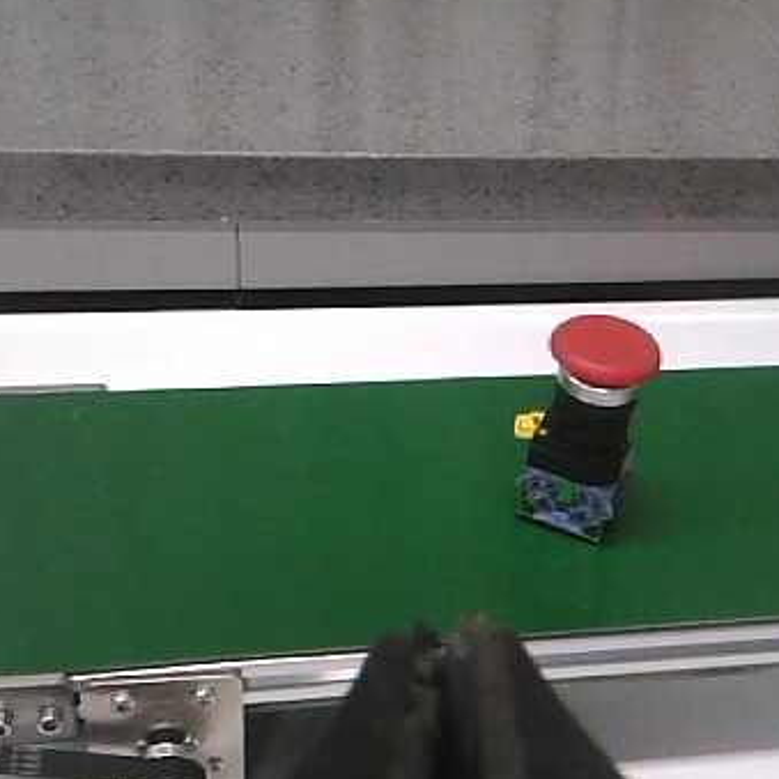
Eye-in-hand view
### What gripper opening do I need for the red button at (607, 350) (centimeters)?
3.7 cm

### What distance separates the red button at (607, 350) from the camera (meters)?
0.382 m

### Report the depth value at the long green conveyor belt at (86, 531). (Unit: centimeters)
40.2 cm

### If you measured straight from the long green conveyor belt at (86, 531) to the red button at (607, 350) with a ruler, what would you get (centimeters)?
19.3 cm

